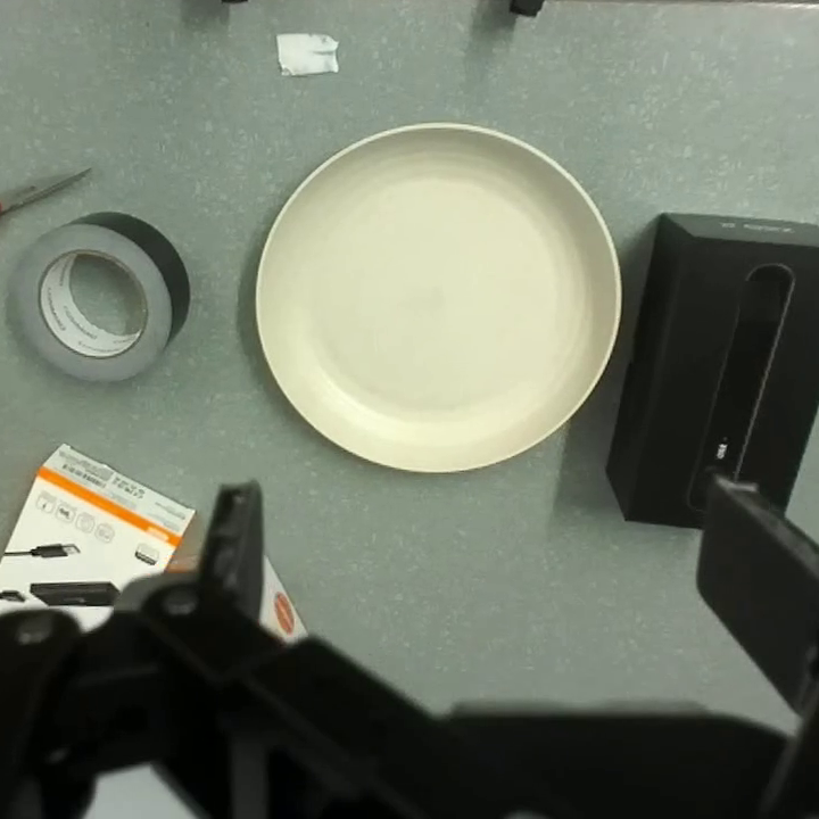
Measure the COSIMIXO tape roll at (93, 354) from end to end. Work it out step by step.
Actual span ~ 12.7 cm
Edge pixels: (47, 359), (154, 227)
Span in pixels = sqrt((154 - 47)**2 + (359 - 227)**2) = 170 px
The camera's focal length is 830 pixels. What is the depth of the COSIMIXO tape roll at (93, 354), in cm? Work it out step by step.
Depth = focal length * actual span / span in pixels = 830 * 12.7 / 170 = 62.0 cm
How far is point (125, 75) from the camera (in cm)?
58.3
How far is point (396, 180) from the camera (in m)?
0.575
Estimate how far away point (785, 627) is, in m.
0.131
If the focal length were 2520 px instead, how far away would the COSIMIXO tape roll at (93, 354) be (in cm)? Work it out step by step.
Depth = focal length * actual span / span in pixels = 2520 * 12.7 / 170 = 188.3 cm
